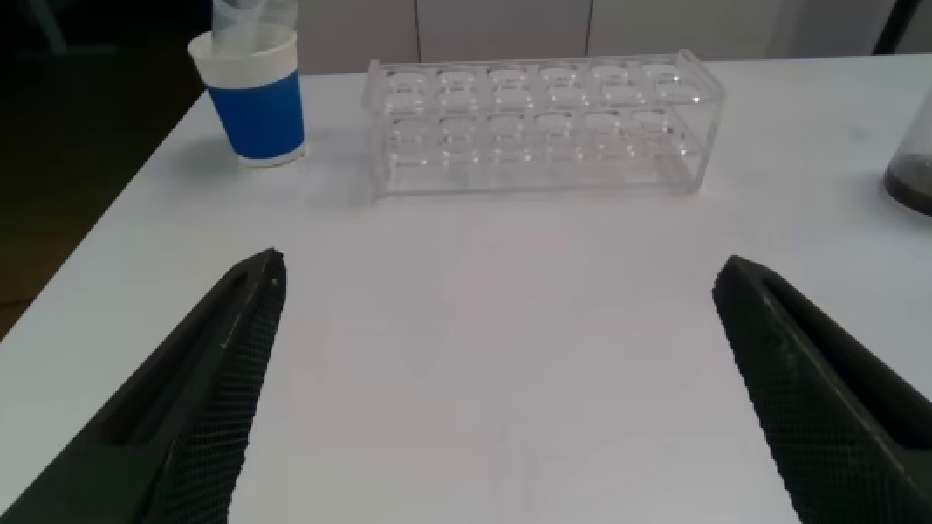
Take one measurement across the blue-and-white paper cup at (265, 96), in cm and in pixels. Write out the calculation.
Physical size ≈ 6.4 cm
Edges: (212, 101), (299, 94)
Size in the image = √((299 - 212)² + (101 - 94)²) = 87 px
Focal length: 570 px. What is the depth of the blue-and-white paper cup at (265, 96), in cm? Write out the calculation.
Depth = focal length · physical size / size in the image = 570 · 6.4 / 87 = 41.9 cm
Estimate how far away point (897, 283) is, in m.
0.325
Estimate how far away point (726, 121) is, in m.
0.483
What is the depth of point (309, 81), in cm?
58.5
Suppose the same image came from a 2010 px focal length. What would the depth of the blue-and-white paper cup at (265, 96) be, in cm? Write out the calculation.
Depth = focal length · physical size / size in the image = 2010 · 6.4 / 87 = 147.9 cm
